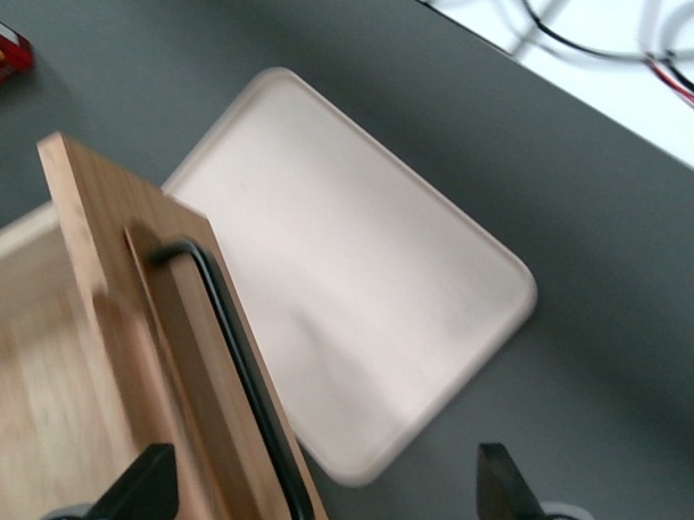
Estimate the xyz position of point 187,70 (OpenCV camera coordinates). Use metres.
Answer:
(-0.191, -0.227, 0.622)

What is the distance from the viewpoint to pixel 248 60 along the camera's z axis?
601 mm

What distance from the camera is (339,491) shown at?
1.587 feet

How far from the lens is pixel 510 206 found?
0.492 m

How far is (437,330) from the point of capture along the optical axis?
1.598ft

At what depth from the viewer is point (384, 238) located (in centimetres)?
51.8

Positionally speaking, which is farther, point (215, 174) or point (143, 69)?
point (143, 69)

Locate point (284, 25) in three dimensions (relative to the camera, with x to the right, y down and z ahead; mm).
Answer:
(-72, -270, 598)

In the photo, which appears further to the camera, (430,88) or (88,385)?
(430,88)

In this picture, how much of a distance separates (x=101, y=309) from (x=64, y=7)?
2.196 ft

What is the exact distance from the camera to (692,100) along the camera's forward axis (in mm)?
482

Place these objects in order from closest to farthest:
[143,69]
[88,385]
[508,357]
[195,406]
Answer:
[195,406], [88,385], [508,357], [143,69]

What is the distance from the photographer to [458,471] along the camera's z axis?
460mm

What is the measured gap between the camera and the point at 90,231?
0.217 m

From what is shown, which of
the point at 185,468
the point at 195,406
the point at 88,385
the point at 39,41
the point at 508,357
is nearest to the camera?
the point at 185,468

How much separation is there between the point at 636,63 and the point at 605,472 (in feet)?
1.283

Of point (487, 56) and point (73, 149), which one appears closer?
point (73, 149)

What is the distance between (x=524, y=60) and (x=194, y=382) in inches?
18.48

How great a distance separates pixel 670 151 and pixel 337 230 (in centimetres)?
33.4

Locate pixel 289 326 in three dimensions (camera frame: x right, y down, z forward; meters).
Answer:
(-0.059, 0.069, 0.526)

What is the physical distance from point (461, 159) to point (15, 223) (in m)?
0.552

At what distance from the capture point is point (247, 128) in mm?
583

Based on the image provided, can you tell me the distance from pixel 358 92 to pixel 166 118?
236 mm
